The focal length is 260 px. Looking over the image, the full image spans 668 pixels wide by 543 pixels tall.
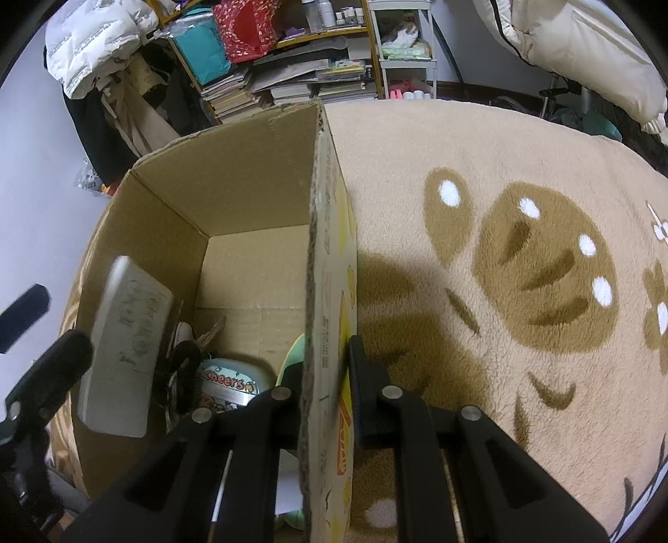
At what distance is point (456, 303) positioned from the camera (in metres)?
0.158

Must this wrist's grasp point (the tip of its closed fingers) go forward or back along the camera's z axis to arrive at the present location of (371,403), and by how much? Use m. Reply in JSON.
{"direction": "back", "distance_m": 0.055}

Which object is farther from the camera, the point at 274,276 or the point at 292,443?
the point at 274,276

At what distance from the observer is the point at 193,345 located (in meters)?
0.148

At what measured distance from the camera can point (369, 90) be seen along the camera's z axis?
78.6cm

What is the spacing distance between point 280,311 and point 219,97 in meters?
0.998

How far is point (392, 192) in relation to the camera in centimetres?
20.9

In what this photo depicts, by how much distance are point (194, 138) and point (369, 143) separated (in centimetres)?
18.5

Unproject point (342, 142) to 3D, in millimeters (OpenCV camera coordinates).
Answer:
(9, -147, 255)

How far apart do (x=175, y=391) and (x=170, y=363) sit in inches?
0.75

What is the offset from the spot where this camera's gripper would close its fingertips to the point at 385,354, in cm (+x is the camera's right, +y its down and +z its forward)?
(3.1, 1.3, 2.7)

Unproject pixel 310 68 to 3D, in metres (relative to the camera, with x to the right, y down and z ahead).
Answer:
(-0.086, -0.756, 0.705)

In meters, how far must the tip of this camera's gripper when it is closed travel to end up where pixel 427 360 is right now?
0.063

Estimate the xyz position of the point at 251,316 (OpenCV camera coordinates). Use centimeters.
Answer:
(-6.2, 3.0, 18.5)

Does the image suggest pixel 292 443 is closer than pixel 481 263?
Yes

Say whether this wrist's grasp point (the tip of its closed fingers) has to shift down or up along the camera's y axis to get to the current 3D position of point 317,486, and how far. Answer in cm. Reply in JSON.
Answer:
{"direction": "down", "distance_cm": 2.0}

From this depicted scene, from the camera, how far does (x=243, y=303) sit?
0.191 metres

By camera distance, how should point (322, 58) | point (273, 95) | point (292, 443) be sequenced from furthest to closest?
point (273, 95) → point (322, 58) → point (292, 443)

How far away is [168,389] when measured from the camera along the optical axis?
130mm

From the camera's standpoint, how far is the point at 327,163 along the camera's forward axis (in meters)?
0.094

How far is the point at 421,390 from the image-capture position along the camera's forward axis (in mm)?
141

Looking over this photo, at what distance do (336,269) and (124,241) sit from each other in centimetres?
14.6

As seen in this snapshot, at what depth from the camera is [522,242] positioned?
162 millimetres

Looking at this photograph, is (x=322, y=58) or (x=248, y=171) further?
(x=322, y=58)

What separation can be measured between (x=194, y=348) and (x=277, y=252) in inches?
3.80

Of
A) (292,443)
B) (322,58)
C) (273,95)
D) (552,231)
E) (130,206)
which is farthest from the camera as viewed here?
(273,95)

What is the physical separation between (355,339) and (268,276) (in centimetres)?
10.5
